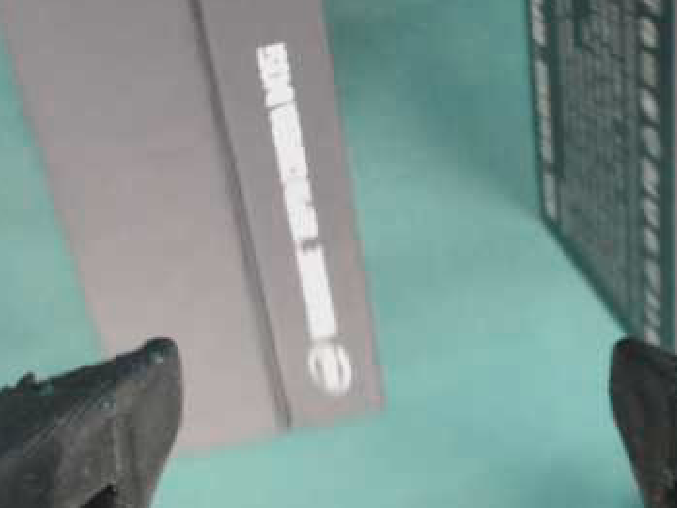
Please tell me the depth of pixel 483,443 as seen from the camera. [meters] 0.38 m.
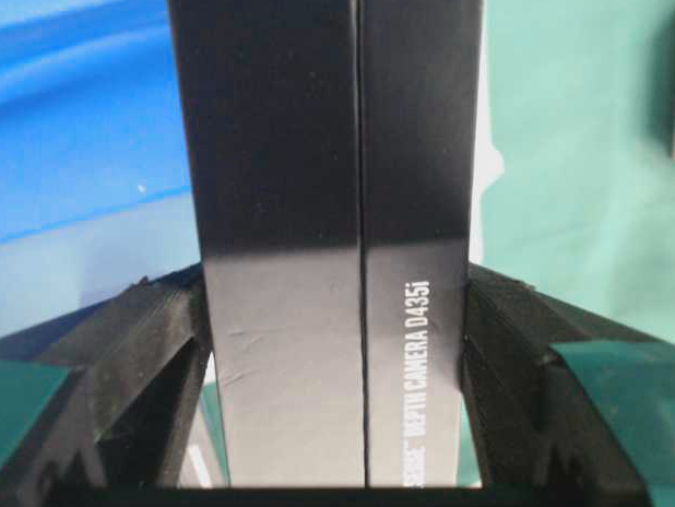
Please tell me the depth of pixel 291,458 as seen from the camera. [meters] 0.15 m.
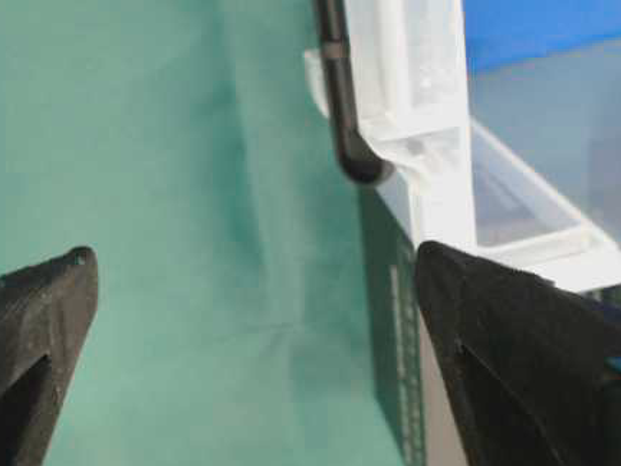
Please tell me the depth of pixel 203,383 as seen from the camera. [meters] 0.45 m.
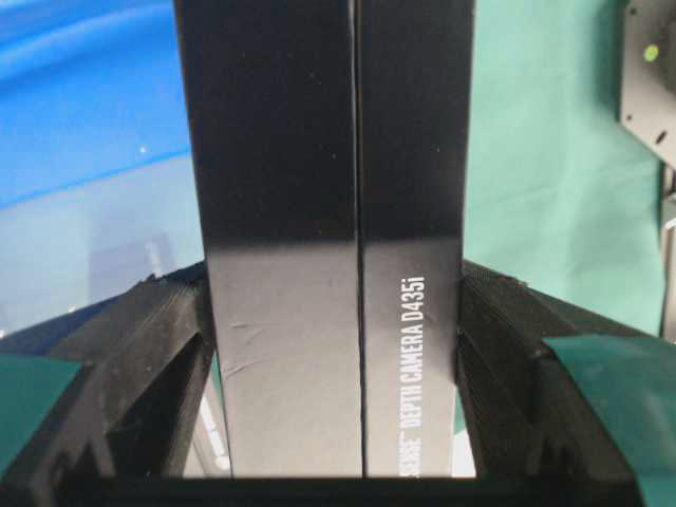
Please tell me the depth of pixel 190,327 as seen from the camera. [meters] 0.14 m.
